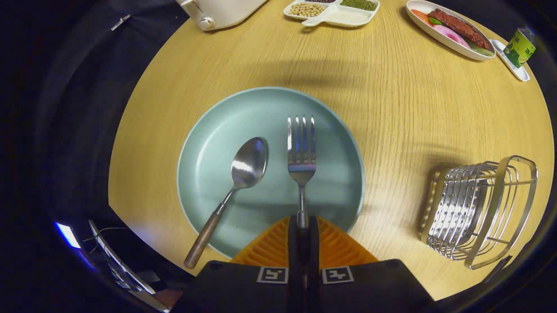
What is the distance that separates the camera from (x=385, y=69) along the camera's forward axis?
0.177m

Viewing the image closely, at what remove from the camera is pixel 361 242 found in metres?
0.151

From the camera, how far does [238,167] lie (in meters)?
0.194

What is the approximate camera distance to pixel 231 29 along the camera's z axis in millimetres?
279

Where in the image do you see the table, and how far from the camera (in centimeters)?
(391, 106), 16.7 centimeters

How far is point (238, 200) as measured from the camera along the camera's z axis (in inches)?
7.49

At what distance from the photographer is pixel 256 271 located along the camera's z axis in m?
0.067

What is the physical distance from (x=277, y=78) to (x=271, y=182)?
0.146 m

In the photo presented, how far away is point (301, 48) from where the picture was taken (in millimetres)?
217

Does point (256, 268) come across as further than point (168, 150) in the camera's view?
No

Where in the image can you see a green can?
(520, 46)

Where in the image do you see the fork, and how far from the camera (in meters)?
(301, 154), 0.162 meters

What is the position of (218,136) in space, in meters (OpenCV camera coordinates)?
(-0.071, -0.026, 0.207)

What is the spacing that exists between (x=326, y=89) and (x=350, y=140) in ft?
0.277

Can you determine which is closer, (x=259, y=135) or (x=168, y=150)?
(x=259, y=135)

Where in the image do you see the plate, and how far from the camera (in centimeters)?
(222,123), 20.6 centimeters

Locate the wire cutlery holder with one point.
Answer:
(478, 210)

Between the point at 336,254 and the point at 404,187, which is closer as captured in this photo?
the point at 336,254

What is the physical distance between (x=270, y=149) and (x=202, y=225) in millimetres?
130

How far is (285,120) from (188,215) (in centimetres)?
16.5

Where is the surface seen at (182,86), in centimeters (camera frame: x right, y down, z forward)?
(-17.1, -13.4, 26.8)

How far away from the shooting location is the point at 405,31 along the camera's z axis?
0.178 meters

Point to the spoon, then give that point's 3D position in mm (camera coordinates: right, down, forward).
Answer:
(239,185), at (-41, 35, 190)
